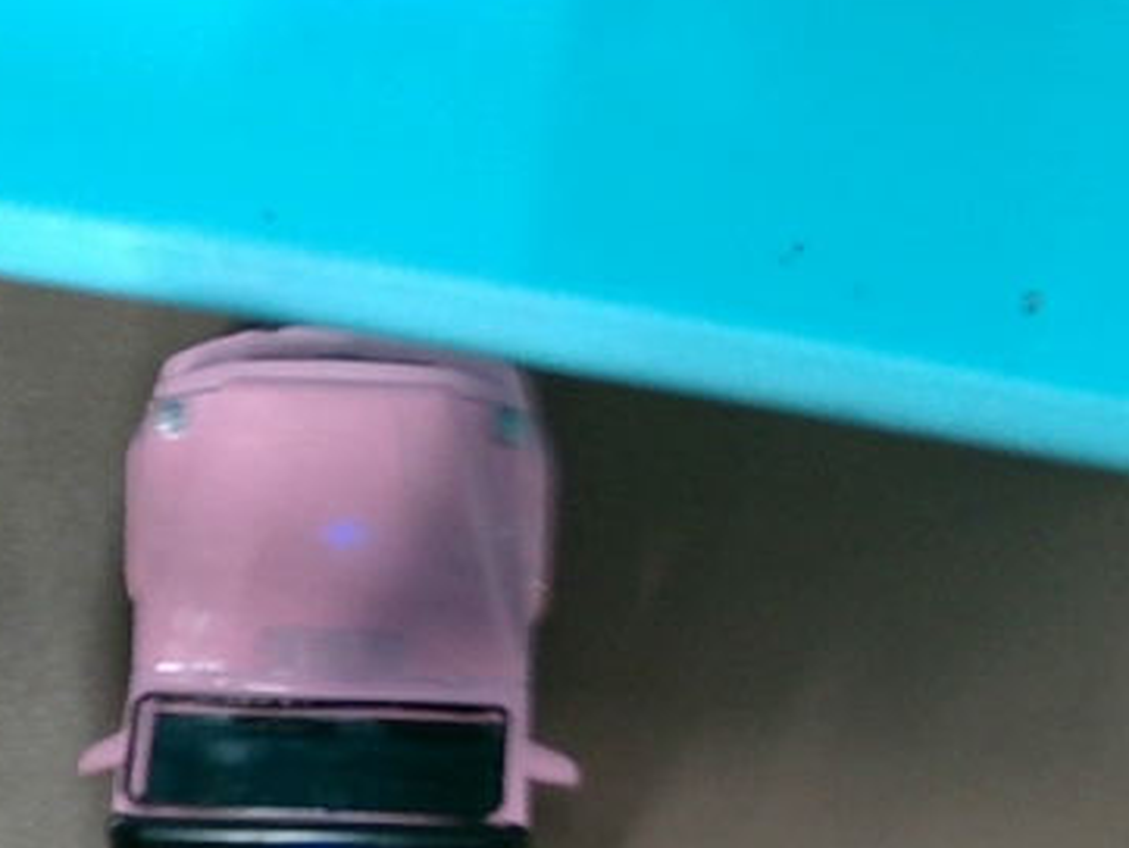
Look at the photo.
To drag the pink jeep toy toward the middle of the image, which side of it do you hold, left or right? Answer: right
Tapping the turquoise bin at column 927, row 92 on its left edge sends it which way, away from the centre or toward the centre of the image? Answer: away from the centre
Would turning the camera to the right make the pink jeep toy drift toward the edge of the frame? Answer: yes
